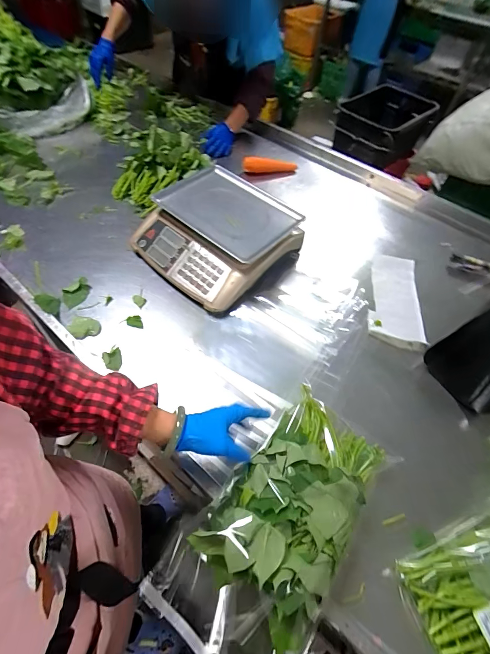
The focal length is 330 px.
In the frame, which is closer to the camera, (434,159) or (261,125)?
(261,125)

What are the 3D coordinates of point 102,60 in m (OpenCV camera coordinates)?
(-0.600, -1.119, 1.368)

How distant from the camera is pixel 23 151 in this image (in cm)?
113.6

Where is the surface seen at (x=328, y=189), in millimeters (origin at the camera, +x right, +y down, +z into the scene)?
(288, -471, 1115)

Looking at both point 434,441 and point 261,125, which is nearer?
point 434,441

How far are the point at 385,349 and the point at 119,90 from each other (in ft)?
5.200

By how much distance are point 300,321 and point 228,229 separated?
0.285 meters

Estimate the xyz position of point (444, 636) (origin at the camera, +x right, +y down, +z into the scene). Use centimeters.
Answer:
(27.5, 42.7, 45.0)

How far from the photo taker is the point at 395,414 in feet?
2.234

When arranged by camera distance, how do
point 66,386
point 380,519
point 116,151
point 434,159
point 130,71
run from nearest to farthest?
point 66,386, point 380,519, point 116,151, point 130,71, point 434,159

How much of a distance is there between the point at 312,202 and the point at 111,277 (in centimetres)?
70.4

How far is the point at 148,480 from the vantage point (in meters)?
1.263

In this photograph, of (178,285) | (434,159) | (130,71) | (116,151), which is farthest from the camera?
(434,159)

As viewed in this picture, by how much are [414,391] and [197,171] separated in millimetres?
817

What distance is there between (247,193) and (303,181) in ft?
1.141

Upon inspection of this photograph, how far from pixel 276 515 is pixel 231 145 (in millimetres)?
1203

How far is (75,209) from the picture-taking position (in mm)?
1000

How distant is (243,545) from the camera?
1.365ft

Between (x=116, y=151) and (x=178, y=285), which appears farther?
(x=116, y=151)

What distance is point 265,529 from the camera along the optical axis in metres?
0.425

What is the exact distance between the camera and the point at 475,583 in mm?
464

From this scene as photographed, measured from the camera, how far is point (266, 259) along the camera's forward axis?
0.802 m

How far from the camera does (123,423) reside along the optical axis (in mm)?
413
